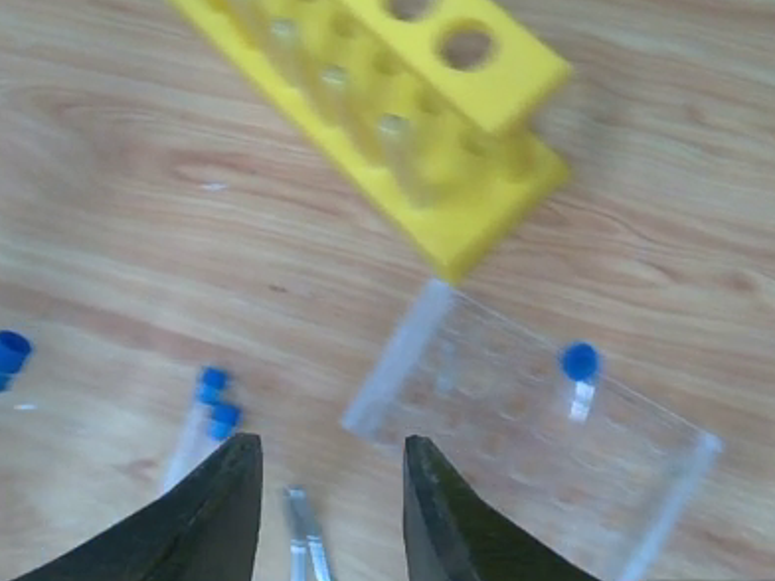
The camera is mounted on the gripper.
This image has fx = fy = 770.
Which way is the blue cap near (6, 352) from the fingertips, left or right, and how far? left 109 millimetres
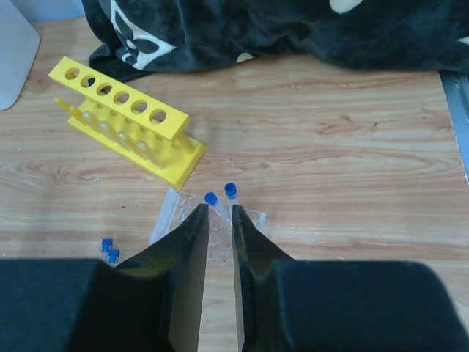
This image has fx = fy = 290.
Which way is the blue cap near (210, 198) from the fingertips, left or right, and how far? left 17 millimetres
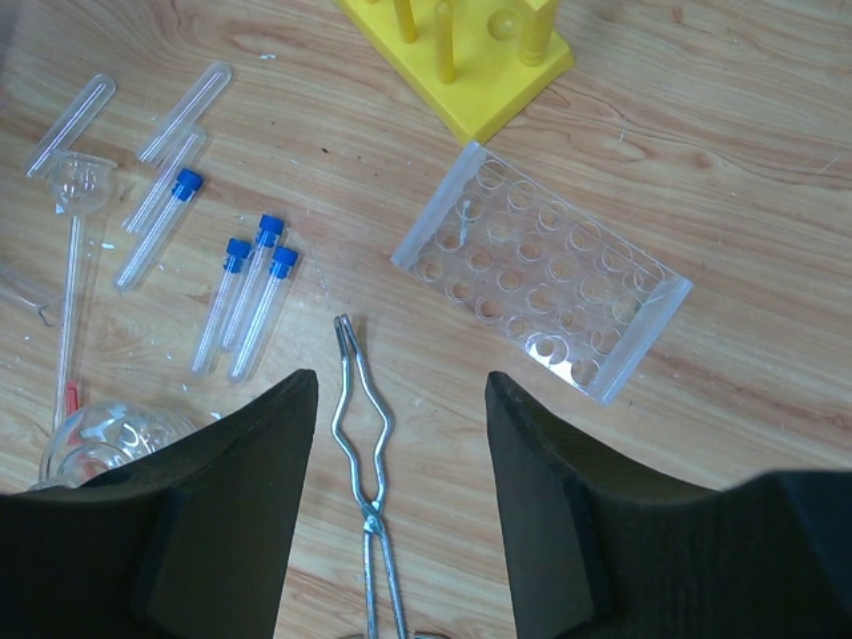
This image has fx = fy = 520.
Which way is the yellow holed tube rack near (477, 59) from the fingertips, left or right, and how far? right 37 millimetres
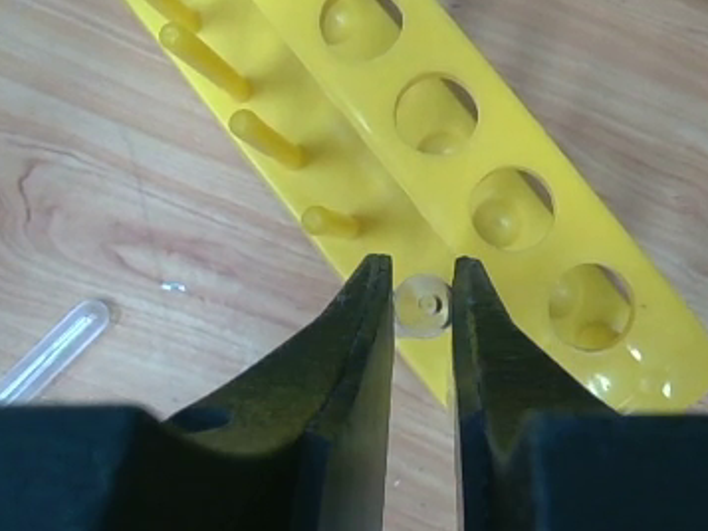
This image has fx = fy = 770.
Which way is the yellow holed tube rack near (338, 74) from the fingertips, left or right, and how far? left 25 millimetres
